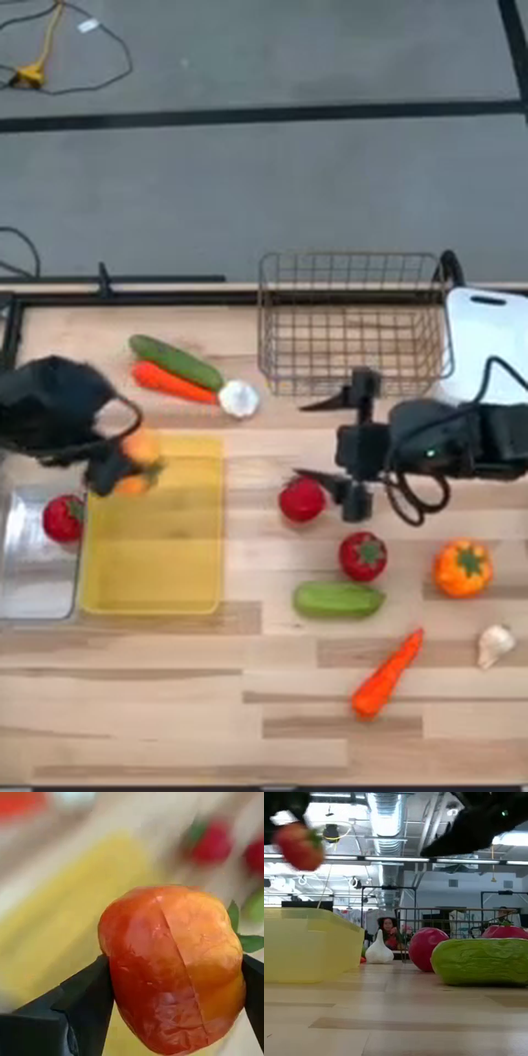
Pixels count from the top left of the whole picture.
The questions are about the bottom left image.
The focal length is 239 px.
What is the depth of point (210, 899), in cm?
10.2
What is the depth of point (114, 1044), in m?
0.289
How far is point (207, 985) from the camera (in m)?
0.087
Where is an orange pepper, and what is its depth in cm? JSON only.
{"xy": [174, 968], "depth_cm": 8.6}
